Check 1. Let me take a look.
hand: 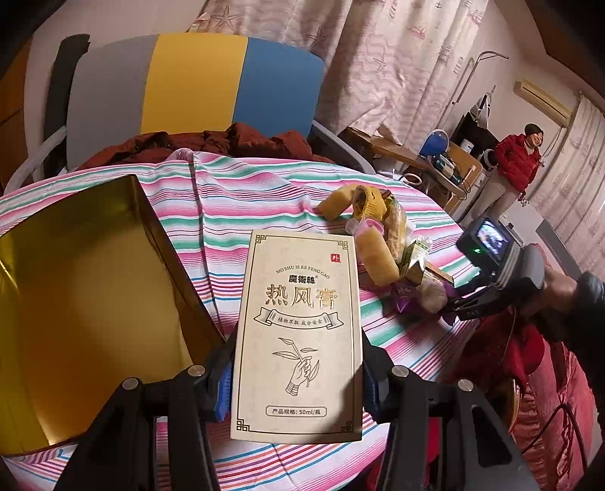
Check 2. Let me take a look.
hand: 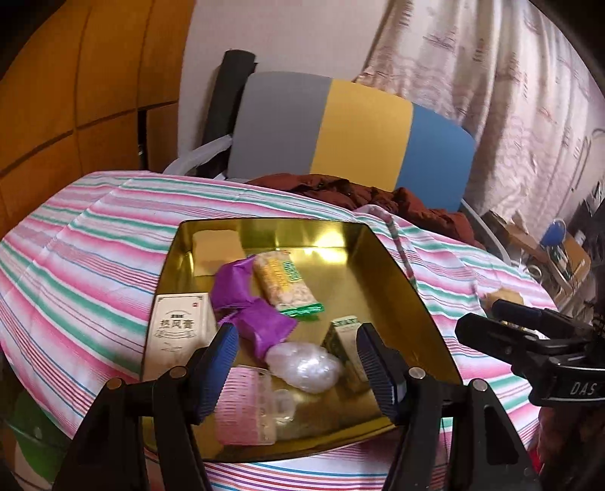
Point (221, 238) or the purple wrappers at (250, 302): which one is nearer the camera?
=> purple wrappers at (250, 302)
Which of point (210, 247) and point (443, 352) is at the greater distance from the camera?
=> point (210, 247)
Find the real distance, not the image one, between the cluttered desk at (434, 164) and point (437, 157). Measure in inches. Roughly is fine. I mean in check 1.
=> 4
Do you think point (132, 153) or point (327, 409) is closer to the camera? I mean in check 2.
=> point (327, 409)
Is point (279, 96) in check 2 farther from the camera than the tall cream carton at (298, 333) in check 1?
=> yes
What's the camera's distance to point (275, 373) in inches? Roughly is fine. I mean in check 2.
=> 7
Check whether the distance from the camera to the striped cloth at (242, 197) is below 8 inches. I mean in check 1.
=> no
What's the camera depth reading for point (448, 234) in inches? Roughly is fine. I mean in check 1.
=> 22
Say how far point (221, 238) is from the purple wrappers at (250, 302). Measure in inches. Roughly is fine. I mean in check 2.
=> 4
